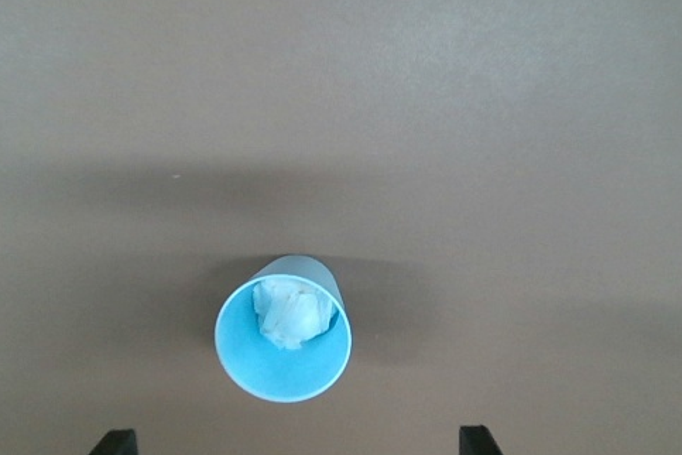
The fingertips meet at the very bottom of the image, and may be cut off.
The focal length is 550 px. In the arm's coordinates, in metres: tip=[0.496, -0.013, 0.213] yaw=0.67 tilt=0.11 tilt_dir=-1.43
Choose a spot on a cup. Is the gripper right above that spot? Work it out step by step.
Cup: at (278, 375)
Spot straight below the gripper: (335, 255)
Offset right in the image ≈ -0.033 m
Offset up in the image ≈ -0.061 m
Image right, in the arm's axes = (cos(yaw), sin(yaw)) = (cos(0.67), sin(0.67)) = (0.784, 0.621)
Image up, in the arm's axes = (-sin(yaw), cos(yaw)) = (-0.621, 0.784)
Move = offset right × image right + offset up × image up = -0.033 × (0.784, 0.621) + (-0.061) × (-0.621, 0.784) = (0.012, -0.068) m
Target = tip + move = (0.496, -0.013) + (0.012, -0.068) = (0.508, -0.081) m
Distance to move = √(0.012² + (-0.068)²) = 0.069 m
Lined up (within 0.02 m)? 0.069 ≥ 0.02, so no
